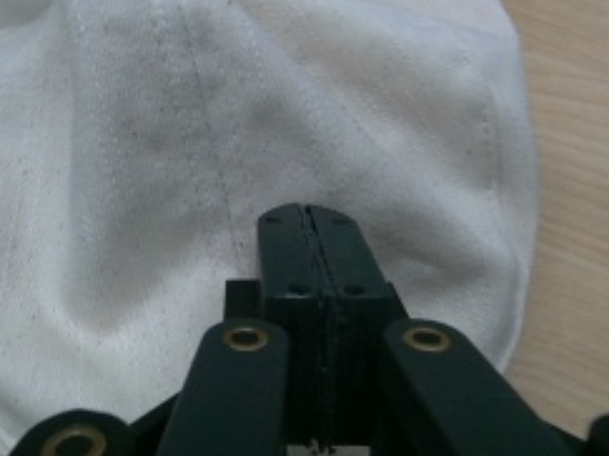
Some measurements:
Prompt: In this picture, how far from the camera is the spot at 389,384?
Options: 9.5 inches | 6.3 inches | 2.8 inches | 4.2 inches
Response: 2.8 inches

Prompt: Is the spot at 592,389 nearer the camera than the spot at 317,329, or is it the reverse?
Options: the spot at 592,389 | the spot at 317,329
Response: the spot at 317,329

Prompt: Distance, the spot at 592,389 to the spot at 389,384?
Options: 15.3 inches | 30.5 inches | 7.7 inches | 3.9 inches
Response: 3.9 inches

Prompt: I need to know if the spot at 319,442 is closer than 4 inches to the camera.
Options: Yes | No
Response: Yes

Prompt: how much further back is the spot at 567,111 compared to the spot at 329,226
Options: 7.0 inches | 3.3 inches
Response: 3.3 inches

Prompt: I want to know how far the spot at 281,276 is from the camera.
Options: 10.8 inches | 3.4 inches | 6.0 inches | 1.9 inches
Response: 3.4 inches

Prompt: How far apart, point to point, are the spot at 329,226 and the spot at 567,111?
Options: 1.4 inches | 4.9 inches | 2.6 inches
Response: 4.9 inches

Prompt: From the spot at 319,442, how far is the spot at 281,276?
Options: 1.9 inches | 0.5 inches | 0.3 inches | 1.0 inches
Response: 1.0 inches

